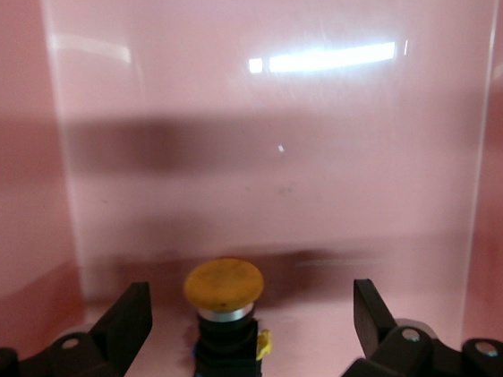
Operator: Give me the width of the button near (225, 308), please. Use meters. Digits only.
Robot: 0.040
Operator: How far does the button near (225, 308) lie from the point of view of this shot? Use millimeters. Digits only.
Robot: 161
